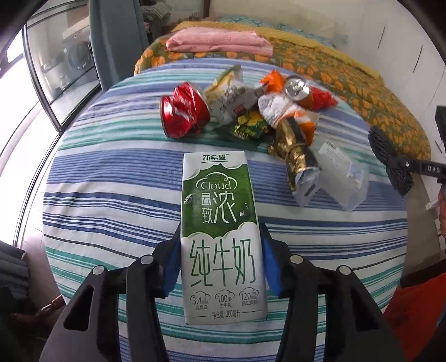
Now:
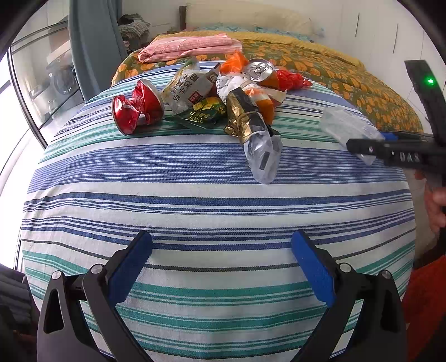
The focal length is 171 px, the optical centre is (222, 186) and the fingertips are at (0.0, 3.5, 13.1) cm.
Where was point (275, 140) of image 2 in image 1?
[320, 176]
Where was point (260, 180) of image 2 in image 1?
[301, 204]
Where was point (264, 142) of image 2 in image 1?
[314, 176]
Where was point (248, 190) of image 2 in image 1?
[288, 211]
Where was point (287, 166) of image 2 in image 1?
[320, 193]
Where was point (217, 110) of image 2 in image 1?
[262, 129]
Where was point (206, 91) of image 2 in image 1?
[251, 105]
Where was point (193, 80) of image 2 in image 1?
[241, 92]
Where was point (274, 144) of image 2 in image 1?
[319, 178]
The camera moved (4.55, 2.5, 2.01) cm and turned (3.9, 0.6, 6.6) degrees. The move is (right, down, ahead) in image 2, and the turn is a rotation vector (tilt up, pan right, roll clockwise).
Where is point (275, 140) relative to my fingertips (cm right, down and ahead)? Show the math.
Same point in image 1: (320, 176)
Lens distortion: too large to triangulate
Depth by eye ≈ 12.1 cm
Right of the camera ≈ 4.0 cm
Down from the camera ≈ -3.5 cm
Offset = (right, down, depth) - fingertips = (4.0, -3.5, 12.1) - (0.0, 3.5, 13.1) = (4.0, -7.0, -1.0) cm
Would the fingertips close on that exact spot? no
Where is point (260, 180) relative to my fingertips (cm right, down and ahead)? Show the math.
Same point in image 1: (301, 204)
Lens distortion: too large to triangulate
Depth by eye ≈ 13.9 cm
Right of the camera = (x - centre x) * depth / focal length = (260 - 222) * 13.9 / 171 = 3.1 cm
Down from the camera = (y - centre y) * depth / focal length = (180 - 186) * 13.9 / 171 = -0.5 cm
Offset = (right, down, depth) - fingertips = (3.1, -0.5, 13.9) - (0.0, 3.5, 13.1) = (3.1, -4.0, 0.8) cm
Would the fingertips close on that exact spot? no
